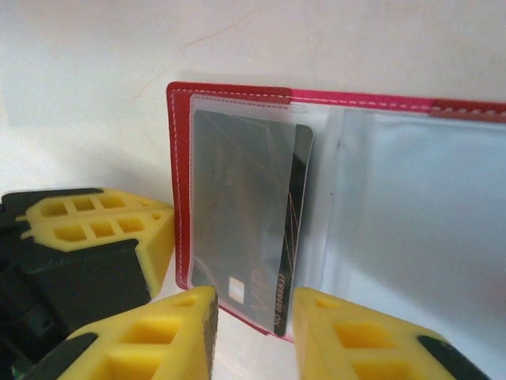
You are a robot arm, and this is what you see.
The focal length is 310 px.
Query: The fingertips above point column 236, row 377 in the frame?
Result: Yes.
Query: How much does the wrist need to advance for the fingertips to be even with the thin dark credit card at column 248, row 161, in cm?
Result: Roughly 5 cm ahead of the tips.
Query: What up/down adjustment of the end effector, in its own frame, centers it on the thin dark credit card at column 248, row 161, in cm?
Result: Shift 3 cm up.
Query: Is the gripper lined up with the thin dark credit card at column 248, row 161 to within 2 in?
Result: Yes
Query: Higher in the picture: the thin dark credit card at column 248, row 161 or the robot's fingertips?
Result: The thin dark credit card at column 248, row 161 is higher in the picture.
